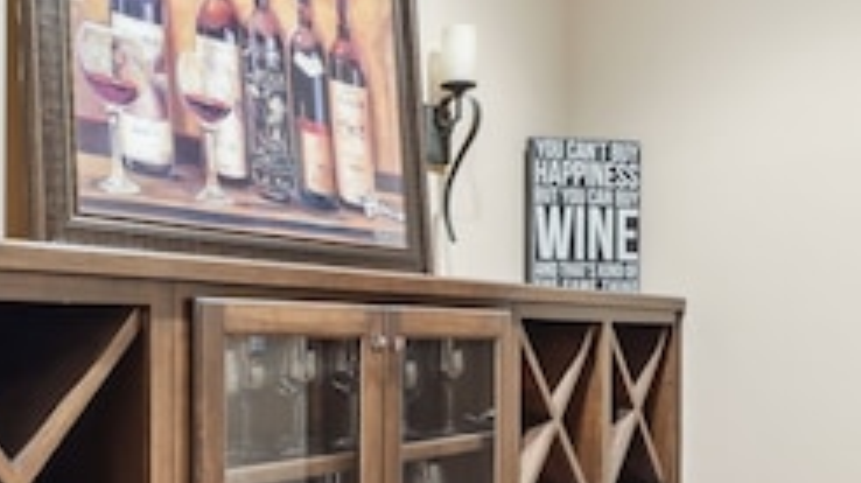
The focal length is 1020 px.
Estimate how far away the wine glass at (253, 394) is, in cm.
174.1
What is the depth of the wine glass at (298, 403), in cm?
182.9
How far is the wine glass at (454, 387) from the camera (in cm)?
217.8
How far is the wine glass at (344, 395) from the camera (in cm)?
189.9
